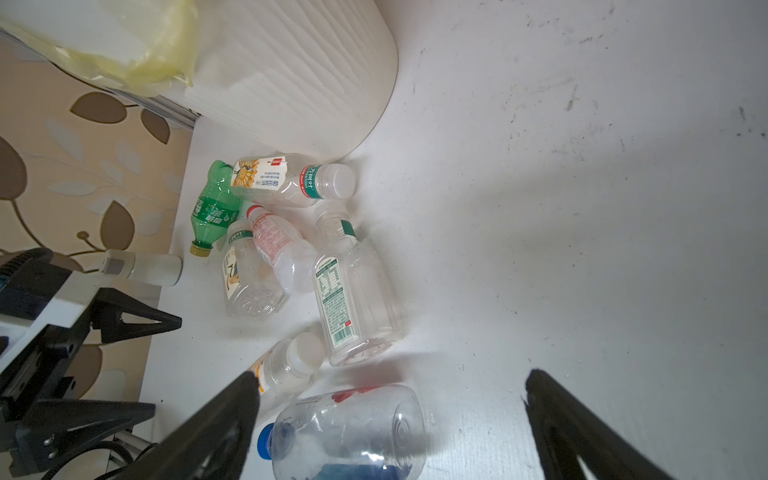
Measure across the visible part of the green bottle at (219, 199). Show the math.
True size ≈ 15.6 cm
Endpoints: (198, 256), (232, 169)
Apparent size = √((232 - 198)² + (256 - 169)²) = 93 px
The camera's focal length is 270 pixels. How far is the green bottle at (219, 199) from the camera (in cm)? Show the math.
Depth = focal length × true size / apparent size = 270 × 15.6 / 93 = 45.3 cm
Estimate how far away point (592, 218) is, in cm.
20.4
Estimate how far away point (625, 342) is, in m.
0.18
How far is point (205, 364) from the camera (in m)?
0.45
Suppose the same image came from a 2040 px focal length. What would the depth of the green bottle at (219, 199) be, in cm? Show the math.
Depth = focal length × true size / apparent size = 2040 × 15.6 / 93 = 342.2 cm
